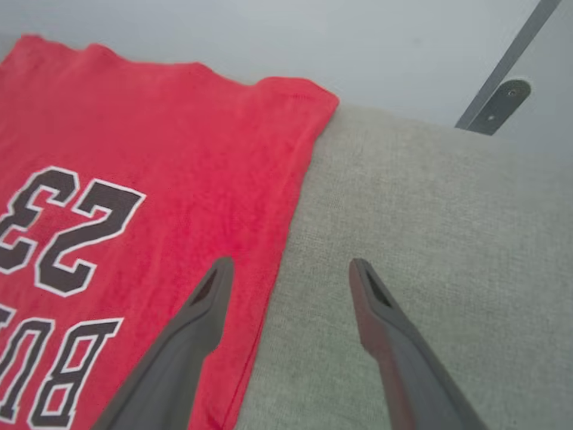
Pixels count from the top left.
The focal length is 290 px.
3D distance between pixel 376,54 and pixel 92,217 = 15.2 inches
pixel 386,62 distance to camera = 16.0 inches
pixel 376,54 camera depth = 15.8 inches
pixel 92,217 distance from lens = 8.3 inches
